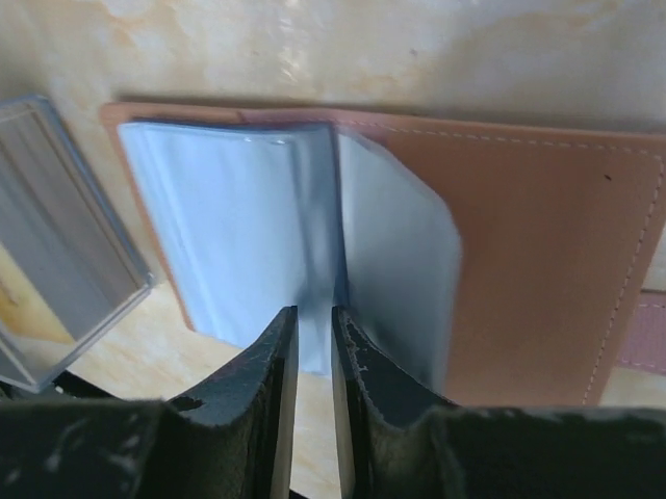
How far off is the spot at pixel (466, 371) from whoever took this picture?

141 millimetres

How far off is the spot at pixel (416, 84) from whoever took this picture?

103 millimetres

How far off is the spot at pixel (117, 82) from whoever took this picture?

145 millimetres

How far off is the spot at pixel (98, 105) from whoever took this picture?

155 millimetres

How far off is the spot at pixel (379, 146) from whoever took this picture?

113 millimetres

How far off is the spot at pixel (391, 376) from whoever took this picture?

89 millimetres

What distance separates the spot at pixel (18, 214) from the camera?

156 millimetres

Give an estimate of the distance between the spot at pixel (18, 214) and the spot at pixel (117, 82).

60 millimetres

